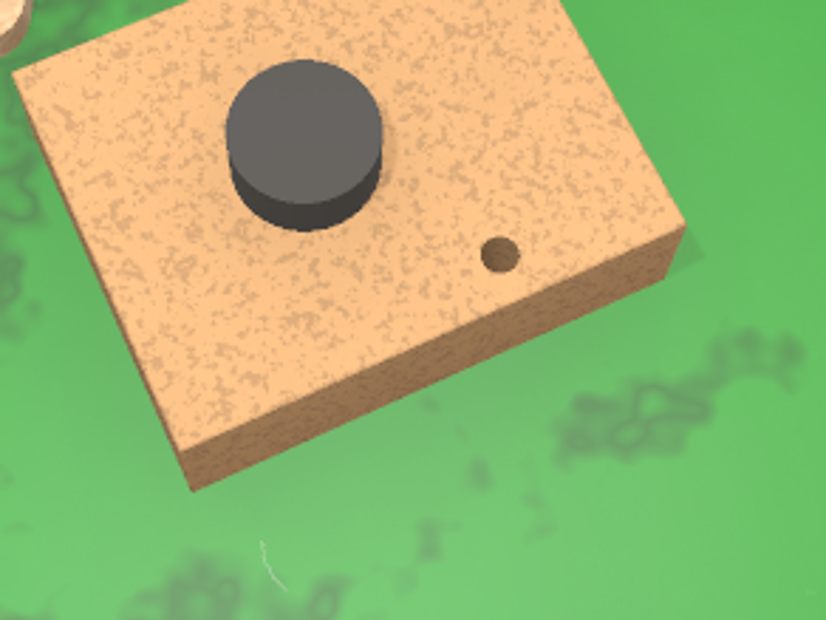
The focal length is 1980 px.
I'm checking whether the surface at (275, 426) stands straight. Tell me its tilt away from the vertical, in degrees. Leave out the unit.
0

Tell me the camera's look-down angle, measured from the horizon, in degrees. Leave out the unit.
71

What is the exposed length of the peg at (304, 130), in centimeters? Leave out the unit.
1.6

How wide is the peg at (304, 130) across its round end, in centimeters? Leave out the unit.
3.3

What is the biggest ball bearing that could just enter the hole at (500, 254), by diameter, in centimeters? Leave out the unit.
0.8

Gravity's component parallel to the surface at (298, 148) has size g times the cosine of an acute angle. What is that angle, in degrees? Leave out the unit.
90

